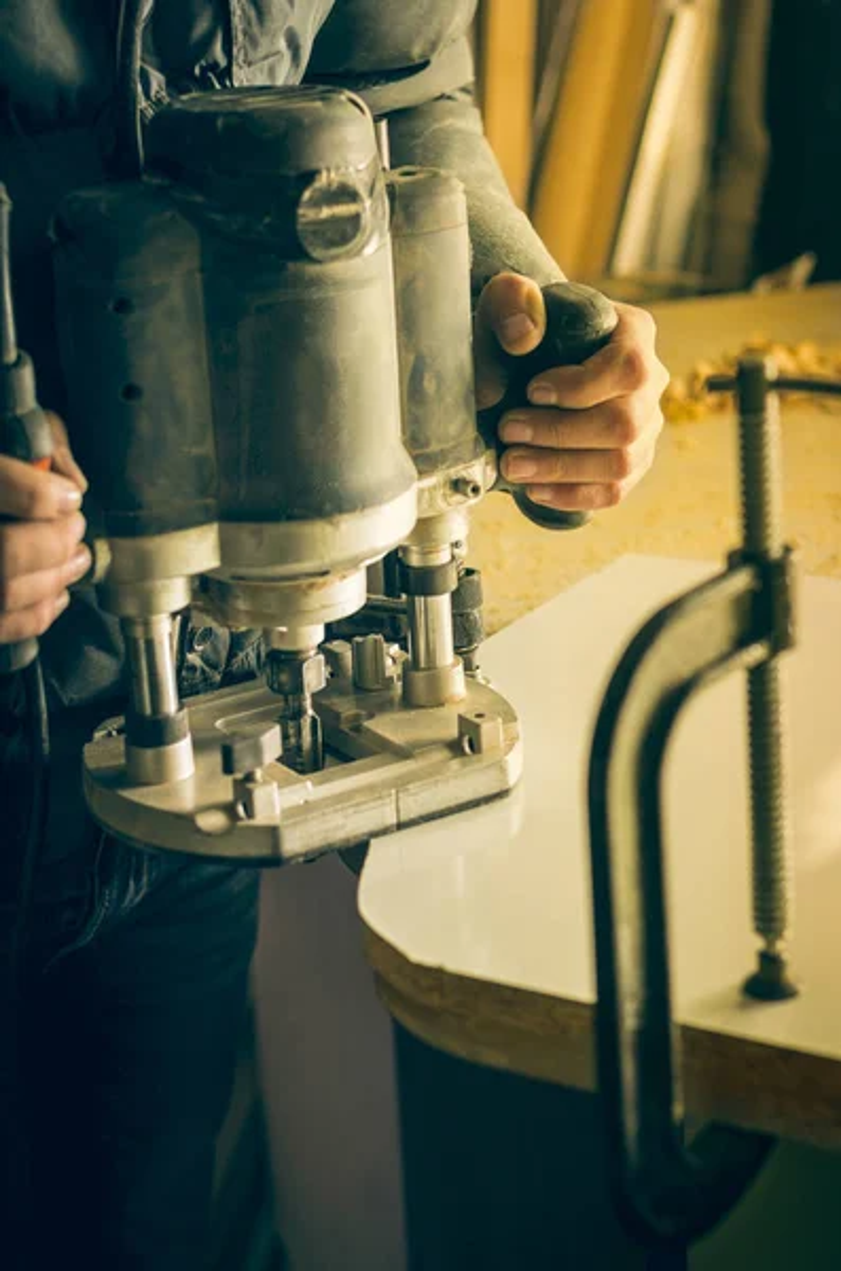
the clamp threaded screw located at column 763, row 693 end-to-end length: 8.9 inches
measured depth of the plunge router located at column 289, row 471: 36.2 inches
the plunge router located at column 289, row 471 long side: 11.3 inches
